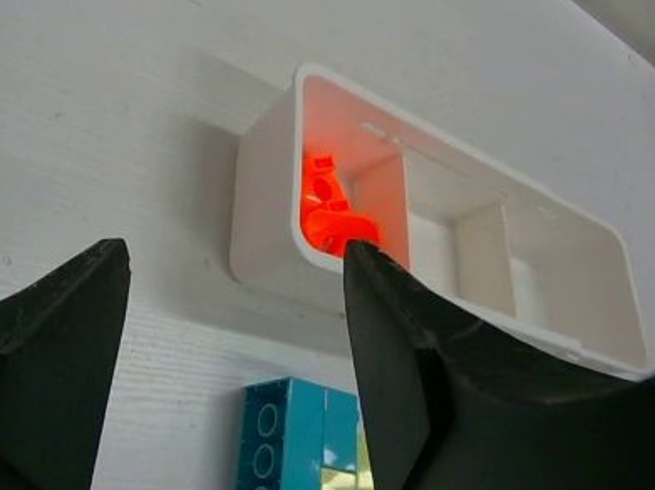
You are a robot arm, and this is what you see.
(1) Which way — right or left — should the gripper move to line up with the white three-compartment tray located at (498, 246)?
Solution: right
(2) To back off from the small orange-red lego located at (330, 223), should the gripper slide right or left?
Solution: left
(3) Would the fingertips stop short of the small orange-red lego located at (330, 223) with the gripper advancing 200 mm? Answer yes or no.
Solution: no
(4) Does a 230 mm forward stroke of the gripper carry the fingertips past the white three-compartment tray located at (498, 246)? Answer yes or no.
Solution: yes
